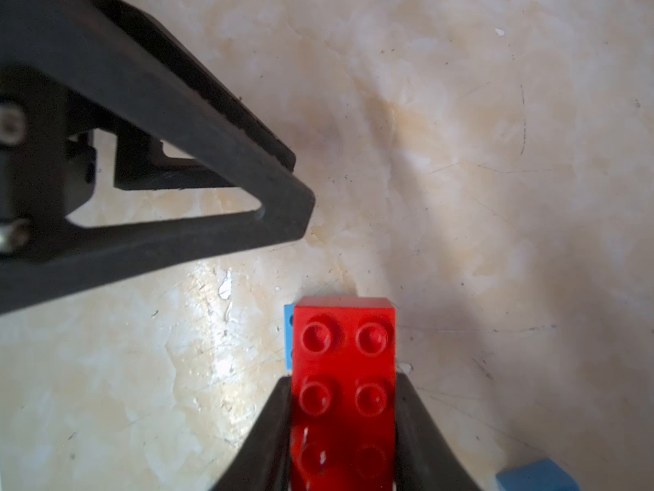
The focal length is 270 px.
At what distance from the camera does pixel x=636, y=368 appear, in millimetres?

~146 mm

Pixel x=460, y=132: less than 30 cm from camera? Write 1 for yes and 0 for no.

1

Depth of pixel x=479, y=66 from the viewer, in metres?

~0.185 m

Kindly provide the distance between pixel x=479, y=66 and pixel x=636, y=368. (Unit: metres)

~0.196 m

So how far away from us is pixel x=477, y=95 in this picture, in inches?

~7.1 in

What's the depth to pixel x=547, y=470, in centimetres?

~13.7 cm

